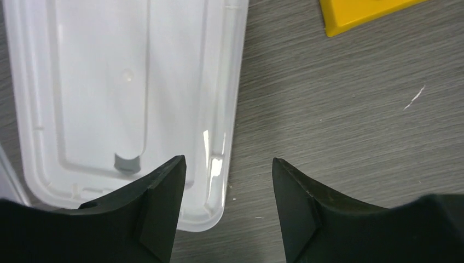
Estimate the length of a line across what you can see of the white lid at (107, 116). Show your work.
Physical size ≈ 22.4 cm
Edge pixels: (17, 116), (235, 116)
Size in pixels = 235 - 17 = 218 px
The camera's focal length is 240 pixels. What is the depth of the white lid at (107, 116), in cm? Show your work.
Depth = focal length * physical size / size in pixels = 240 * 22.4 / 218 = 24.7 cm
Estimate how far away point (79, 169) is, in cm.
25.7
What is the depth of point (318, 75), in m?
0.208
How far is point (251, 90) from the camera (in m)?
0.219
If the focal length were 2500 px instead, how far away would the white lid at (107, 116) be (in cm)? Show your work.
Depth = focal length * physical size / size in pixels = 2500 * 22.4 / 218 = 256.9 cm
